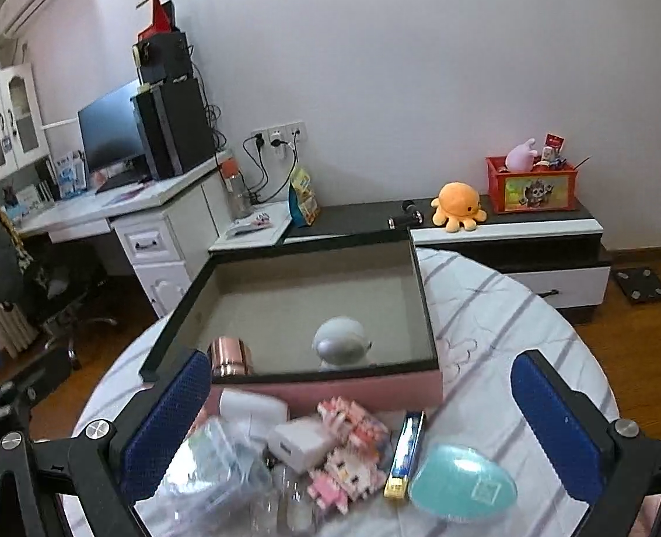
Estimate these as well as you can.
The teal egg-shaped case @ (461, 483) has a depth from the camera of 7.4 in.
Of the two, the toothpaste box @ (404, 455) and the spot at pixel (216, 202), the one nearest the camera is the toothpaste box @ (404, 455).
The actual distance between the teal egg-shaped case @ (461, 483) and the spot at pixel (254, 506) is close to 6.0 in.
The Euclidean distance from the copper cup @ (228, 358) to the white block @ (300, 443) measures 4.7 in.
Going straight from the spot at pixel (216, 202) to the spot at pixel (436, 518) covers 56.3 in.
